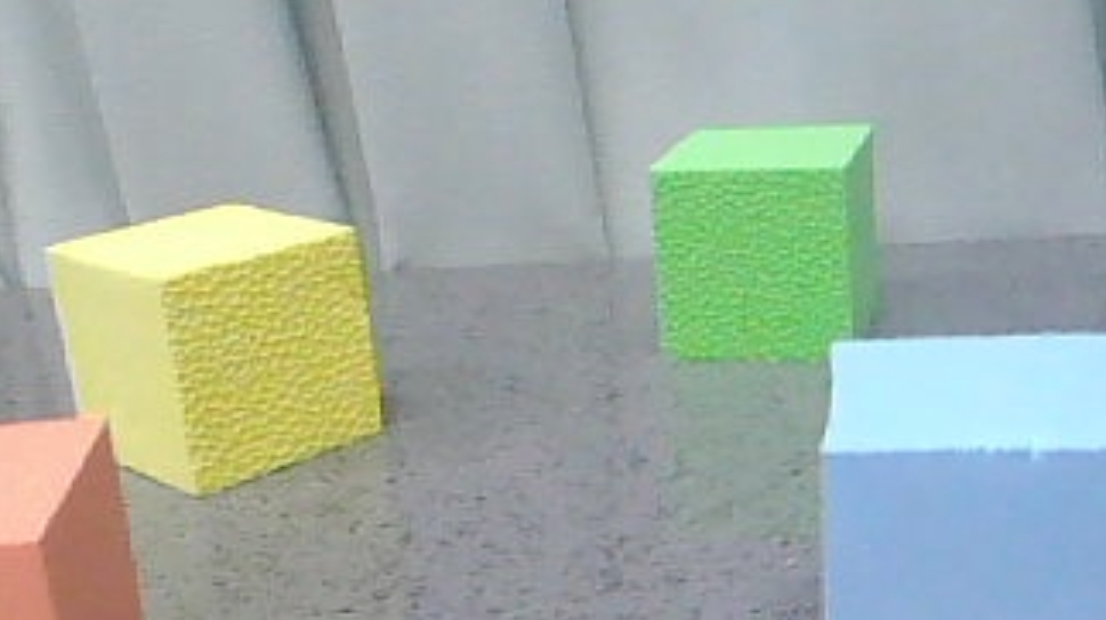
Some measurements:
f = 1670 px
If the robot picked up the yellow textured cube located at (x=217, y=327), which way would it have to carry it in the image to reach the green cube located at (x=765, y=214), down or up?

up

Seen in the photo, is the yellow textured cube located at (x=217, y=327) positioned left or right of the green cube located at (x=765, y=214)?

left

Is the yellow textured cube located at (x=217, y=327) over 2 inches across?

Yep.

